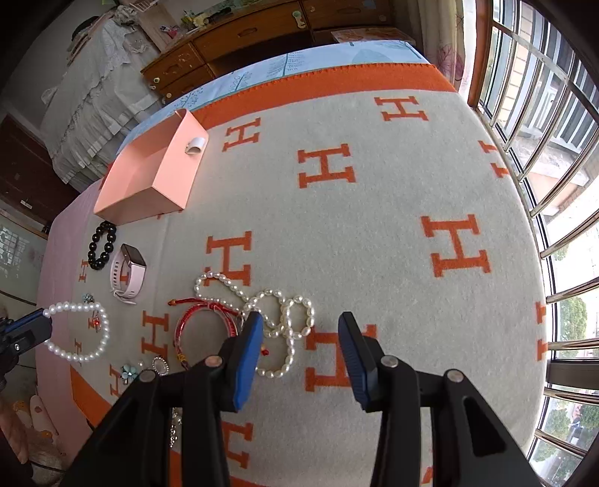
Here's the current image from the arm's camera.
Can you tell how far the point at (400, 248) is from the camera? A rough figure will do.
14 centimetres

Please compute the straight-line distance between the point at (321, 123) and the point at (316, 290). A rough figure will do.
16 centimetres

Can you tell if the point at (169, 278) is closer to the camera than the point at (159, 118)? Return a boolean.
True

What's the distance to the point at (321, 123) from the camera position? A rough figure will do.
20 centimetres

